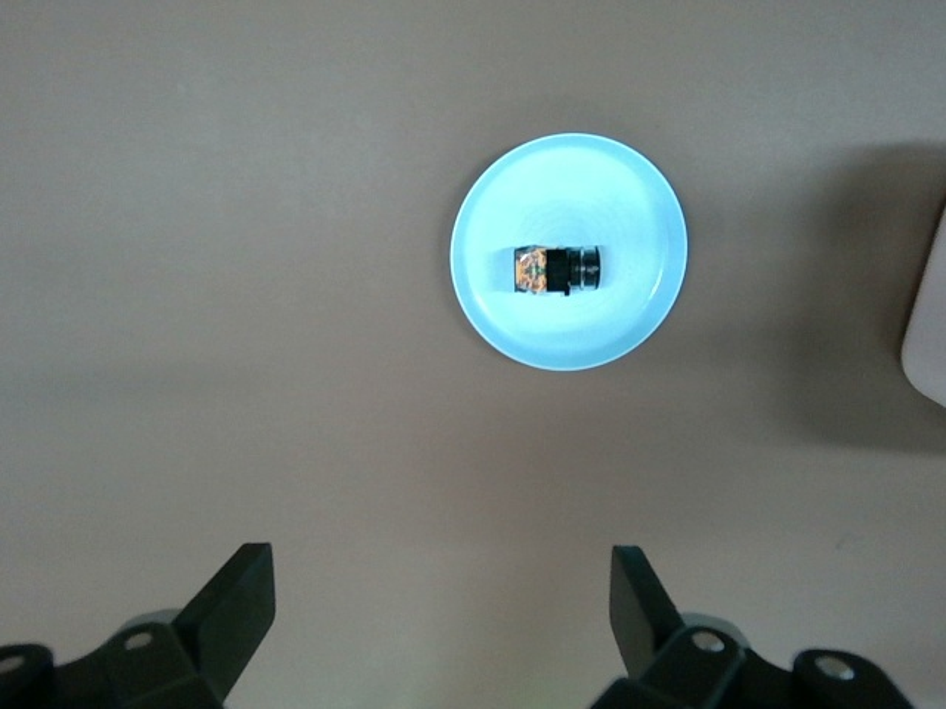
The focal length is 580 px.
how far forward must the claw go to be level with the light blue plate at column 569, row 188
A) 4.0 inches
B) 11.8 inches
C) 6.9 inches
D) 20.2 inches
B) 11.8 inches

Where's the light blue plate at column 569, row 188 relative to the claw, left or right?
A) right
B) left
A) right

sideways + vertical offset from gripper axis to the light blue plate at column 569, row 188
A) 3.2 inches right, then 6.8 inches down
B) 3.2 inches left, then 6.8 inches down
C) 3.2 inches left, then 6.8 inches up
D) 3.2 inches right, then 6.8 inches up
D) 3.2 inches right, then 6.8 inches up

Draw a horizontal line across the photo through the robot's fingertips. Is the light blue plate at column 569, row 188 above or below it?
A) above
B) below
A) above

